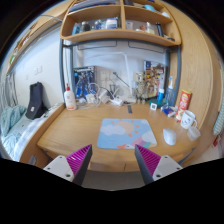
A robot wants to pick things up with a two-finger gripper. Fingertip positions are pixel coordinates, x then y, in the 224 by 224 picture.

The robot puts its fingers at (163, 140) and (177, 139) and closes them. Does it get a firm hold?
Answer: Yes

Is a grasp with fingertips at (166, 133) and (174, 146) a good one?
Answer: No

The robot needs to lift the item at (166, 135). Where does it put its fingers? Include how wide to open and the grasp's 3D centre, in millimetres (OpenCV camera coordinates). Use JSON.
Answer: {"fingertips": [[161, 137], [176, 138]], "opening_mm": 89, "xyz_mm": [274, 124, 336]}

